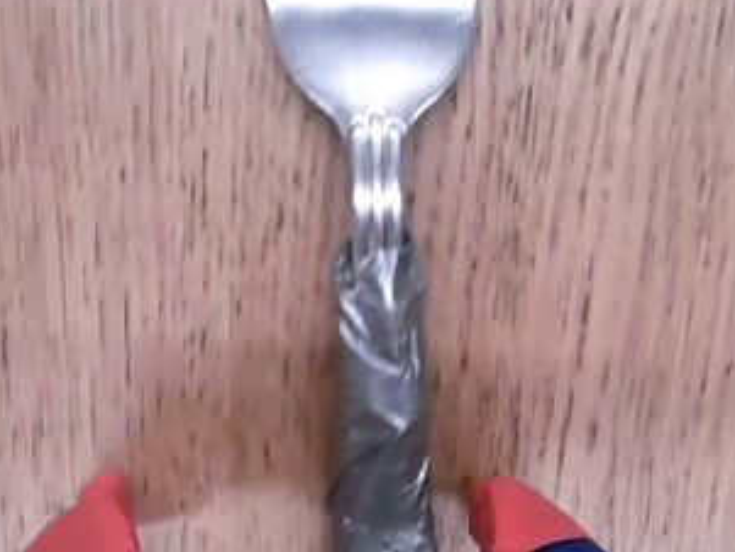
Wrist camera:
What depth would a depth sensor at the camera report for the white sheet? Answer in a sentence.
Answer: This image doesn't seem to have a white sheet in it.
Tell me the distance between the surface at (228,501) and the surface at (330,54). Answer in a sentence.
Answer: The 3D distance between the surface at (228,501) and the surface at (330,54) comes to 6.0 cm.
